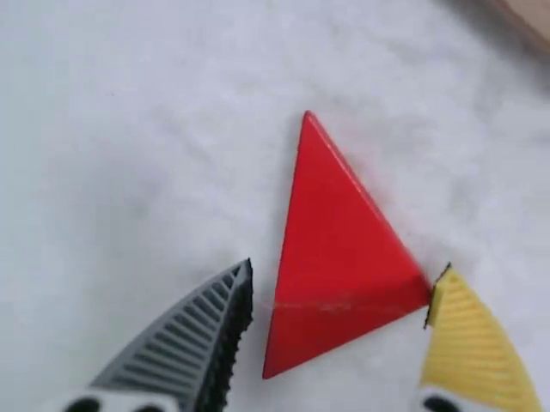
Q1. Of the white bench @ (129, 129) and the red triangle @ (331, 257), is the latter farther from the camera? Yes or no?
A1. no

Q2. Tell me how far into the scene the surface at (435, 95) sits, measured from the camera. [millimeters] A rough figure will do. Just the number.
A2. 114

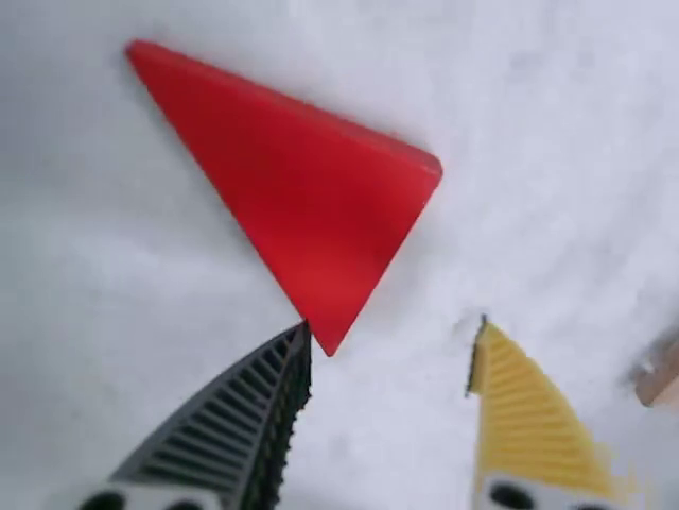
Q3. Of the surface at (119, 342) and the red triangle @ (292, 201), is the latter farther from the camera? Yes or no?
A3. no

Q4. Tell me how far into the scene the surface at (607, 172) sits, measured from the camera. [millimeters] A rough figure will do. Just the number.
A4. 119

